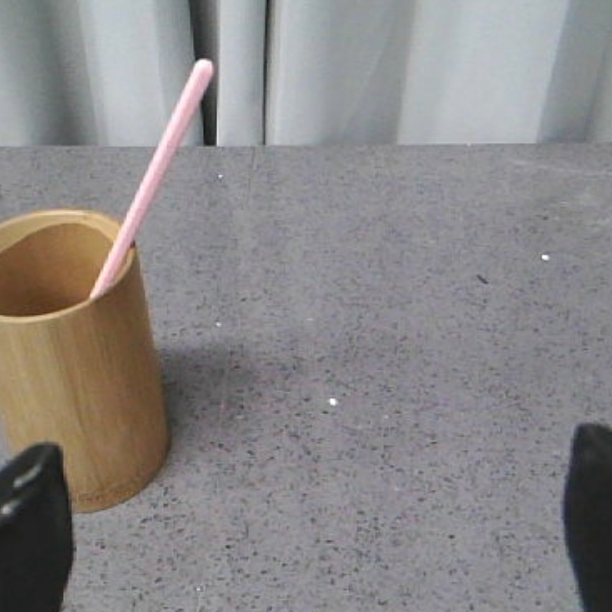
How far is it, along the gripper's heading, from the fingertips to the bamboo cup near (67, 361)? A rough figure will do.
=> 21 centimeters
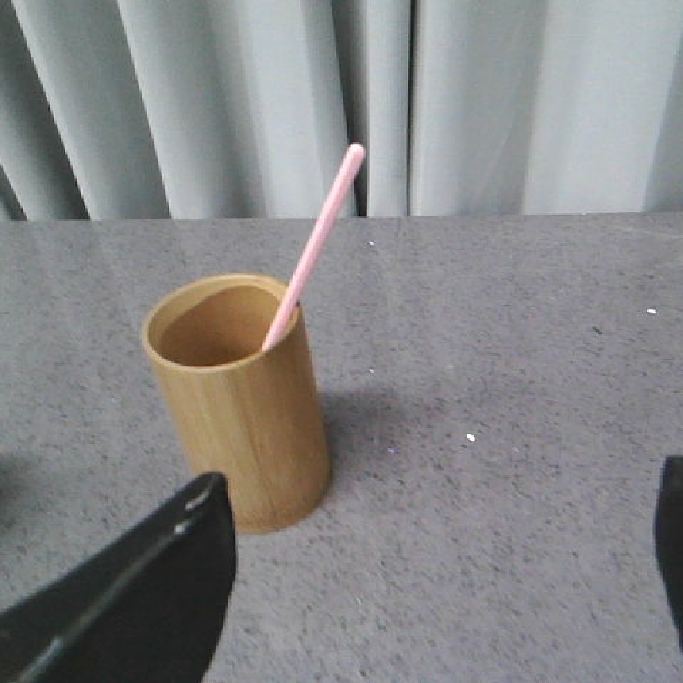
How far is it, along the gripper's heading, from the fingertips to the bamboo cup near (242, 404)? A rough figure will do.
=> 21 centimeters
